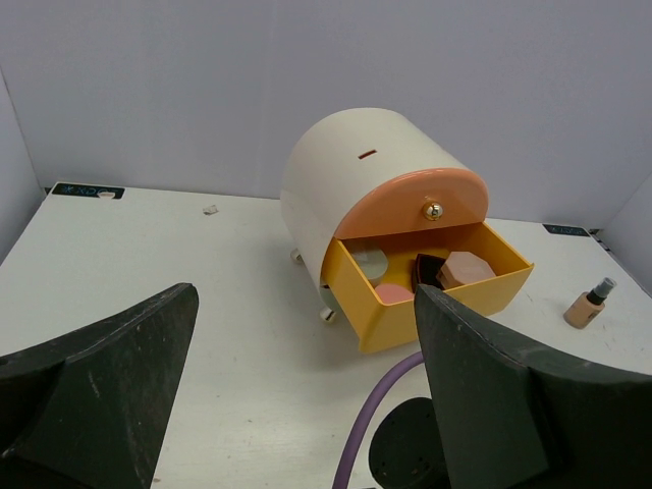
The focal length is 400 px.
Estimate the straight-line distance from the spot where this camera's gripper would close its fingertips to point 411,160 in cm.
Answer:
32.8

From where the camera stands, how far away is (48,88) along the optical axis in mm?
595

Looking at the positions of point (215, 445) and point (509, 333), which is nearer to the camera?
point (509, 333)

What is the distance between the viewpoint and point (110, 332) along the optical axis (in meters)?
0.096

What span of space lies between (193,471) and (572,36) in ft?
2.654

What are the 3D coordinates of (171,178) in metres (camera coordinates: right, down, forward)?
(-0.265, -0.126, 0.720)

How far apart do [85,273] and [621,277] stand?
37.88 inches

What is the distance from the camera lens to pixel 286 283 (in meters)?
0.612

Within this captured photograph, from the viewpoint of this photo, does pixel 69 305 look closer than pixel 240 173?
Yes

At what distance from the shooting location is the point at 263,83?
0.628 m

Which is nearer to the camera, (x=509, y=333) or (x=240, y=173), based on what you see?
(x=509, y=333)

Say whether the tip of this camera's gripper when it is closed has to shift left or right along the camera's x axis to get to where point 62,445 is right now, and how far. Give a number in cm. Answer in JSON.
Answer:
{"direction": "left", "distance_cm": 4.3}

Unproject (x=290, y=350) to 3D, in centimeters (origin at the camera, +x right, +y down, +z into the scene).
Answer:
(-3.6, 13.4, 52.4)

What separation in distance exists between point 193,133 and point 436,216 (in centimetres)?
43.8

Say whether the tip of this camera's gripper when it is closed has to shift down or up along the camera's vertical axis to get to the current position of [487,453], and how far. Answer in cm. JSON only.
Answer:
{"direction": "down", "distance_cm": 2.8}

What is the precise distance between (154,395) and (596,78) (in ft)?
2.783

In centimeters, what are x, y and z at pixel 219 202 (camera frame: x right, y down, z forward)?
(-18.1, -8.5, 73.4)

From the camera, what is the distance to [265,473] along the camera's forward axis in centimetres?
40.8

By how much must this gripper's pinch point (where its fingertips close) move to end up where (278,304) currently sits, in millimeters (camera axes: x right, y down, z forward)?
(-52, 64, 430)

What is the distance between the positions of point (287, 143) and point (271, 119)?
0.168 ft

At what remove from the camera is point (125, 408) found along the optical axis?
98 millimetres

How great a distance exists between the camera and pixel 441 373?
11.8cm

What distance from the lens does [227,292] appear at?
57.9 cm

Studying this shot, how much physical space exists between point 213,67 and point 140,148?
0.629 feet

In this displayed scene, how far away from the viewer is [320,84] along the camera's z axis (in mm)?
640

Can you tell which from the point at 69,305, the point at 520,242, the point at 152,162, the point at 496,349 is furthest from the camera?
the point at 520,242

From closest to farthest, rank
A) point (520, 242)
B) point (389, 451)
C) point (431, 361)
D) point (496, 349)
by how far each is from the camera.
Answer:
point (496, 349) → point (431, 361) → point (389, 451) → point (520, 242)
